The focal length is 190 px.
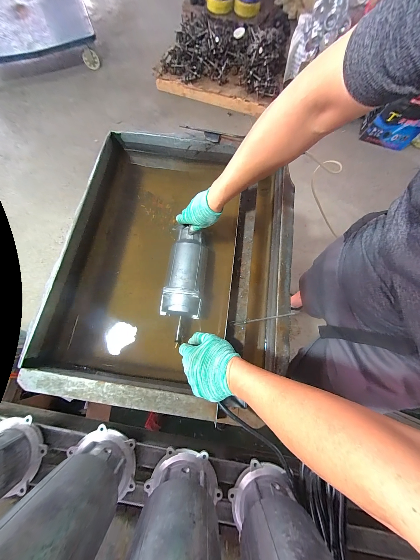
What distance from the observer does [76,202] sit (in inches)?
59.64

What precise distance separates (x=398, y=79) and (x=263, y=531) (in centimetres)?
57.0

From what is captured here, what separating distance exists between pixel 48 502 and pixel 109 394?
0.176 m

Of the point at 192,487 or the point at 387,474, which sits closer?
the point at 387,474

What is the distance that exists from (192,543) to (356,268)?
485 millimetres

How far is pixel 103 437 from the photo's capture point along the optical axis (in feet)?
1.192

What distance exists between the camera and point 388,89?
0.201m

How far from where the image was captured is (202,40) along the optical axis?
63.63 inches

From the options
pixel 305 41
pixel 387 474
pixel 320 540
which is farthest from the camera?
pixel 305 41

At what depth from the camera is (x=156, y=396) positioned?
1.311 feet

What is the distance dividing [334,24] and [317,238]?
152.6 centimetres

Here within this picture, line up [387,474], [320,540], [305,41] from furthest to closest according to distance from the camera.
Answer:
[305,41]
[320,540]
[387,474]

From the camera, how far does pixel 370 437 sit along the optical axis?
14.8cm

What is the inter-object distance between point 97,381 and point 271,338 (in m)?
0.403

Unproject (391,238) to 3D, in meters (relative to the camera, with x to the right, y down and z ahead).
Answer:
(0.298, -0.068, 0.307)

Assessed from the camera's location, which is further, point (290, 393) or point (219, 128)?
point (219, 128)

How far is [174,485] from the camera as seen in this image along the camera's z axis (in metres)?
0.289

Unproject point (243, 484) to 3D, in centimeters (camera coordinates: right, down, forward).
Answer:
(6.4, 38.4, 35.1)

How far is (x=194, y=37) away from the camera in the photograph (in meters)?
1.632

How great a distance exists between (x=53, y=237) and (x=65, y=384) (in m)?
1.428

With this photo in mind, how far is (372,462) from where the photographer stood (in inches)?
5.37

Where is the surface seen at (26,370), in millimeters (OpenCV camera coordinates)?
(-403, 199, 412)

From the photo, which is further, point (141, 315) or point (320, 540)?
point (141, 315)
